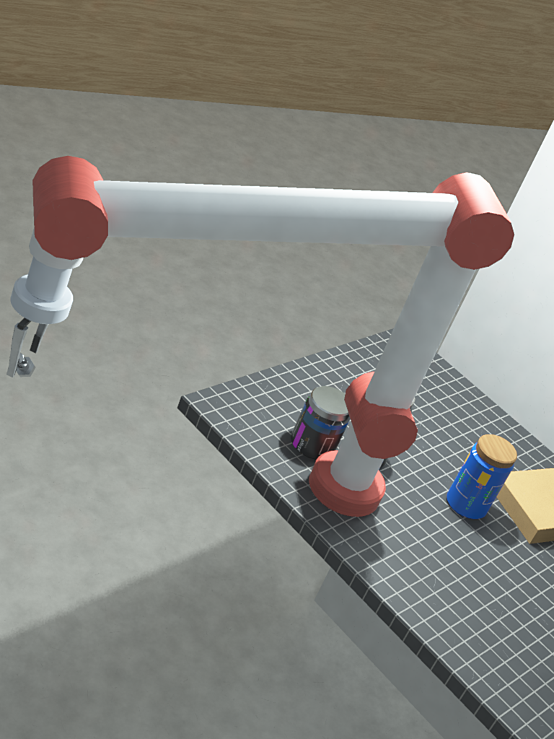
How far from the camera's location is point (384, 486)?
6.277ft

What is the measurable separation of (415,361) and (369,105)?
3.94 m

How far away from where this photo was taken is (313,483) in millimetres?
1895

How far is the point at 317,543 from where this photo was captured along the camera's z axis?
6.024 feet

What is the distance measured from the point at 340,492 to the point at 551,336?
725 millimetres

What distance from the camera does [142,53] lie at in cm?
481.8

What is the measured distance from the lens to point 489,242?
160.0cm

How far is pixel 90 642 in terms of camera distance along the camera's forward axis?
107.95 inches

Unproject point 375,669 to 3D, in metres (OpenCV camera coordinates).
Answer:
(0.238, 0.724, 2.948)

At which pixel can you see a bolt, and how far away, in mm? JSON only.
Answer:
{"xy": [25, 366], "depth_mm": 1653}

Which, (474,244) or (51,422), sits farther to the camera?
(51,422)

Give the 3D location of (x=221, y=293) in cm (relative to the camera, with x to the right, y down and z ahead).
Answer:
(-18.4, -25.0, 401.1)

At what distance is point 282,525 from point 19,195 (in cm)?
157.5

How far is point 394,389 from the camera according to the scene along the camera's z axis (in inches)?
69.44

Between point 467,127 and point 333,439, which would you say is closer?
point 333,439

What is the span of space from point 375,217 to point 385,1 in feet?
12.59

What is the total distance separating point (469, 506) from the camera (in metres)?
1.95

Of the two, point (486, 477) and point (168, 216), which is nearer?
point (168, 216)
